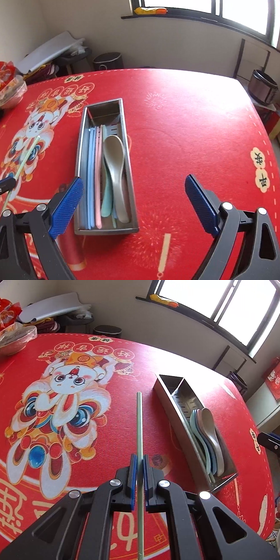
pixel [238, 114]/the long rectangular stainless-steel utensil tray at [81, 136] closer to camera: the long rectangular stainless-steel utensil tray at [81, 136]
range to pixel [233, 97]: 368 mm
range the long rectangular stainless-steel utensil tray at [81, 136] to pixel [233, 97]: 459 mm
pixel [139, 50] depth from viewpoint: 1018 mm
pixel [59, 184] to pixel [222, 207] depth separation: 176 mm
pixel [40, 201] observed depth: 218 mm
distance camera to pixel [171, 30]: 835 mm
